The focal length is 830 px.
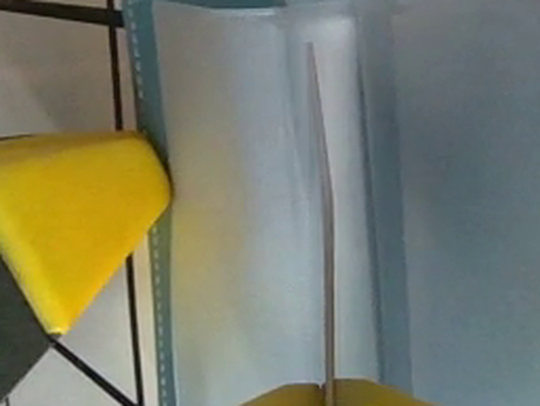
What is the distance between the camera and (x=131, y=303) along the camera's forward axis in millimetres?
207

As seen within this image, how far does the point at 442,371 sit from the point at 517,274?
2.3 centimetres

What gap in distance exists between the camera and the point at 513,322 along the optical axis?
108 millimetres

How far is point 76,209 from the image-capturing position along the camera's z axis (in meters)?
0.156

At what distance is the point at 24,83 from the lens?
233mm

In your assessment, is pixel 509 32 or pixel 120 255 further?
pixel 120 255

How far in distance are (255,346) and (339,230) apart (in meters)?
0.038

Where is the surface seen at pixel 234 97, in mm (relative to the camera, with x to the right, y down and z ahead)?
(-6, -19, 148)

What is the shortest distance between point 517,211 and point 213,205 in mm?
72

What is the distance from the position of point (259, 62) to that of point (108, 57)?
0.208 feet

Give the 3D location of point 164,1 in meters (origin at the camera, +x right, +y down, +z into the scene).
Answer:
(-0.021, -0.040, 0.161)

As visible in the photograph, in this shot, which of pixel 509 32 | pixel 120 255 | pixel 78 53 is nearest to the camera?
pixel 509 32

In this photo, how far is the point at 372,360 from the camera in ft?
0.439

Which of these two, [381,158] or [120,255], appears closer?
[381,158]

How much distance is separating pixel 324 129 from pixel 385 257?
21mm

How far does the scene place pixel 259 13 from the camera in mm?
137

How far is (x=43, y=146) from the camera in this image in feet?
0.552

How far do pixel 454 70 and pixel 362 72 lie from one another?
0.017m

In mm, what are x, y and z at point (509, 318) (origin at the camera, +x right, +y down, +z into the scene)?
(31, 15, 108)

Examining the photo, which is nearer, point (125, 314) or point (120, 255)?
point (120, 255)

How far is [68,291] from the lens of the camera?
0.153m

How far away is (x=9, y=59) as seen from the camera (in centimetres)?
23.8

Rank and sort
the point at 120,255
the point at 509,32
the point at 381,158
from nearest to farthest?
the point at 509,32 < the point at 381,158 < the point at 120,255
